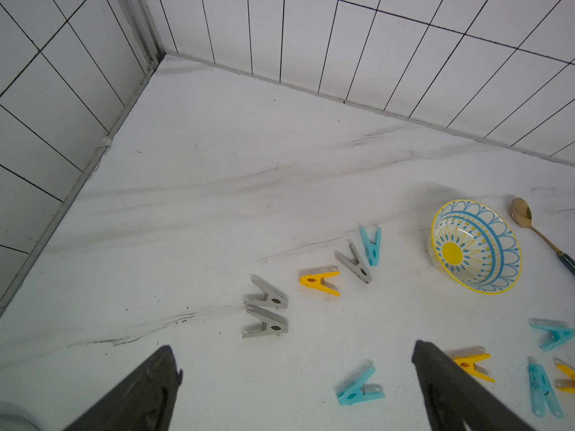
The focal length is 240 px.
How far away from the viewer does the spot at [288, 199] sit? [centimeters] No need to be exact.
37 centimeters.

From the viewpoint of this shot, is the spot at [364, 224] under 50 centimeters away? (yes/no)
Yes.

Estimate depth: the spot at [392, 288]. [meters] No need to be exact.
0.34 meters.

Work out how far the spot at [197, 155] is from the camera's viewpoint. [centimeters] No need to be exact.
39 centimeters.

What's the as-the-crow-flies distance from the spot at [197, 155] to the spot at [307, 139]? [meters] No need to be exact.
0.18 meters.

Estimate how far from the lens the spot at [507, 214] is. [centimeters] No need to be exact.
40 centimeters.

